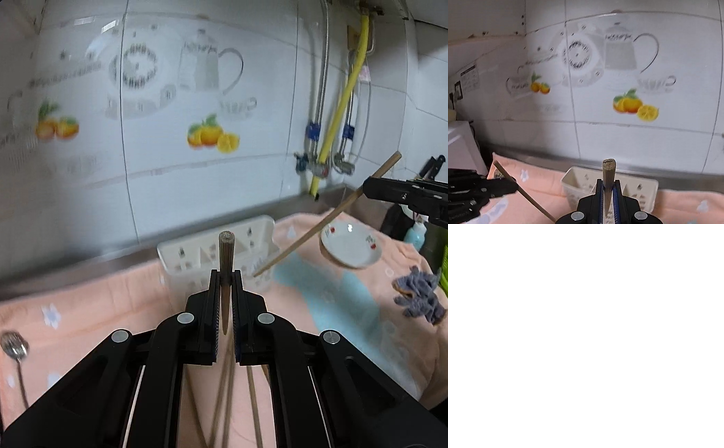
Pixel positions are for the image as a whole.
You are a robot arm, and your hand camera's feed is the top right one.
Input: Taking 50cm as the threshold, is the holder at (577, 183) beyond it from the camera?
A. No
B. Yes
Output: A
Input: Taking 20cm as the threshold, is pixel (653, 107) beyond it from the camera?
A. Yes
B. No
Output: A
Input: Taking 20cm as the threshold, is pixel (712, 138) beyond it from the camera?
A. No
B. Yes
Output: B
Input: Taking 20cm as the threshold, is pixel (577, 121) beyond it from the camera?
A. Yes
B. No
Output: A
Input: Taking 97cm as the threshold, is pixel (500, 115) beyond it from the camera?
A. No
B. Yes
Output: A
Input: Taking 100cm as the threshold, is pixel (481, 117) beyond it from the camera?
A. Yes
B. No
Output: B
